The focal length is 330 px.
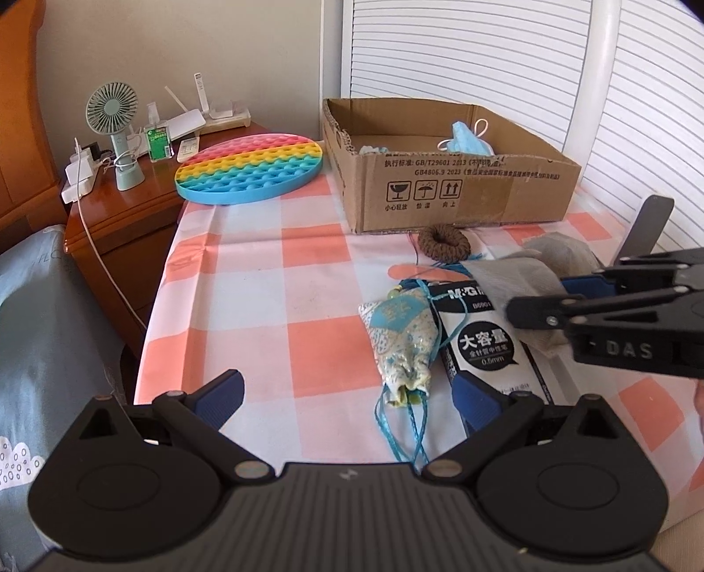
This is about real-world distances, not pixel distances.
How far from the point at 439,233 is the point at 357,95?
0.826 metres

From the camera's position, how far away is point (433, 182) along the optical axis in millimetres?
259

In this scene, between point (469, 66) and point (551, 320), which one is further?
point (469, 66)

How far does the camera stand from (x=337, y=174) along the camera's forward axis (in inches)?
13.43

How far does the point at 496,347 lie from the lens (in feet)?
0.591

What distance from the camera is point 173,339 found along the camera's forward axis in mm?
204

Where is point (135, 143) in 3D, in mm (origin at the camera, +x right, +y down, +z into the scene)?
(-510, -367, 604)

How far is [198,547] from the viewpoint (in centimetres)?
3.5

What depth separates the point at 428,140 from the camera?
452mm

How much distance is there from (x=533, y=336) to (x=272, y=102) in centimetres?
97.7

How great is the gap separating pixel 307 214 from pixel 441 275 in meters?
0.144

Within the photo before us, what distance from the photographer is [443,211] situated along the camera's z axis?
0.932 feet

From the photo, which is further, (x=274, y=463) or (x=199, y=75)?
(x=199, y=75)

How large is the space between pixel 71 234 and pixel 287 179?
405 millimetres

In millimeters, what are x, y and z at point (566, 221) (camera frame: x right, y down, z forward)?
(265, -90, 328)

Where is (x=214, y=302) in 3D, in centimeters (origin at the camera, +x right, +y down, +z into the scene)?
(-9.8, 0.5, 22.9)

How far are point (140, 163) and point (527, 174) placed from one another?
729 millimetres

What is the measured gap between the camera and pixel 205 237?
280 mm

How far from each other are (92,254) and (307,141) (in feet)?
1.320

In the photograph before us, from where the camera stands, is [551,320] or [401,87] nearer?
[551,320]

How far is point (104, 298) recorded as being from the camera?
487mm

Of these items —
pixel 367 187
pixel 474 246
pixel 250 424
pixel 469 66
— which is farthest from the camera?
pixel 469 66

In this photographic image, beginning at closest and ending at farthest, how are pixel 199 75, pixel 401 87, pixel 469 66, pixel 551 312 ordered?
pixel 551 312 < pixel 469 66 < pixel 199 75 < pixel 401 87
